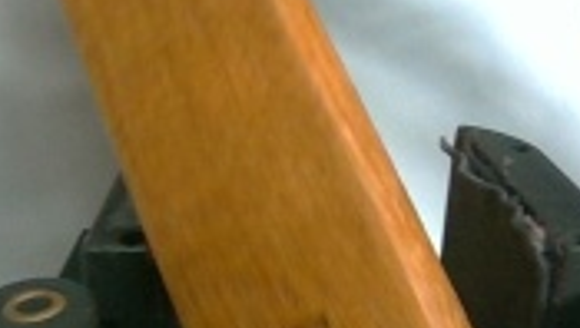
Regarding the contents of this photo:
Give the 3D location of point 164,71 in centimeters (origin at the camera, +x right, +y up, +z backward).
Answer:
(-1.5, 1.1, -8.2)

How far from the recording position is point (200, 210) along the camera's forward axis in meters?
0.079

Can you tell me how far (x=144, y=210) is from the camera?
0.080 meters

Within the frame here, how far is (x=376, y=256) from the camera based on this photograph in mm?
76

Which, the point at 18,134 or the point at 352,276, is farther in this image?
the point at 18,134

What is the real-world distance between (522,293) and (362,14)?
0.171m

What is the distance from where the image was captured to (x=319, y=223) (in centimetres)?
7.7

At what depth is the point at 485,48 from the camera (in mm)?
265

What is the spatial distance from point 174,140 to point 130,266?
0.58 inches

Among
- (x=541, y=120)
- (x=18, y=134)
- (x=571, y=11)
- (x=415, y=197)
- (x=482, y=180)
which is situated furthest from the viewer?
(x=571, y=11)

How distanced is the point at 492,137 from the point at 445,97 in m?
0.135

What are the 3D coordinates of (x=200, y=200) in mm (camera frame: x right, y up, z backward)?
(-10, -4, -79)

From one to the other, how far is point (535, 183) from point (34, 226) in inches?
3.96

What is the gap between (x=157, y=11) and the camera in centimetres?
8.4

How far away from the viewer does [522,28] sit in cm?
28.5

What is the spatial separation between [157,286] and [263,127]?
0.84 inches

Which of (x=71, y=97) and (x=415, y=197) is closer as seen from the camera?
(x=71, y=97)

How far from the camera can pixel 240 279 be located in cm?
7.7

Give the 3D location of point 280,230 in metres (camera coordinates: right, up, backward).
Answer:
(-0.001, -0.007, -0.077)

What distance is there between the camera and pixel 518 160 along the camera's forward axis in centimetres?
9.8

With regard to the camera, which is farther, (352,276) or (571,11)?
(571,11)

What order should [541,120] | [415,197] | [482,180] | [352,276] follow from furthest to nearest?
[541,120] > [415,197] > [482,180] > [352,276]

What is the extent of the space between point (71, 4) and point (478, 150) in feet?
0.189
